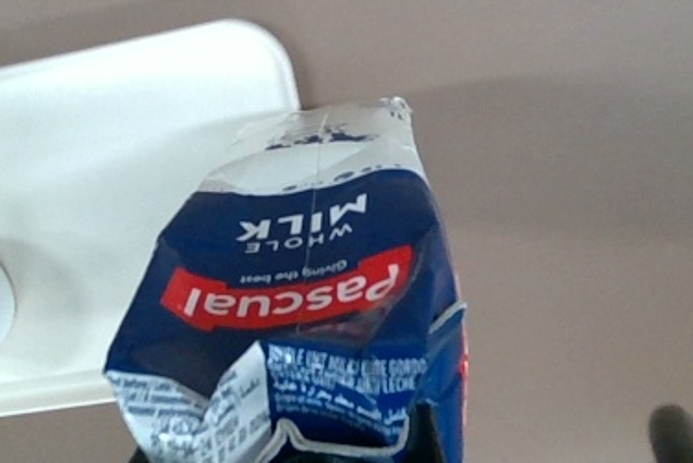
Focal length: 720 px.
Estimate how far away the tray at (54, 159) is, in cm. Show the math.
Physical size ≈ 22.3 cm
Edges: (36, 61), (108, 400)
Size in the image = √((108 - 36)² + (400 - 61)²) = 347 px
Depth = focal length · physical size / size in the image = 720 · 22.3 / 347 = 46.3 cm
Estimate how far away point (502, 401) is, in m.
0.459
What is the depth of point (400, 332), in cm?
12.4
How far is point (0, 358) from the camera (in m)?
0.472
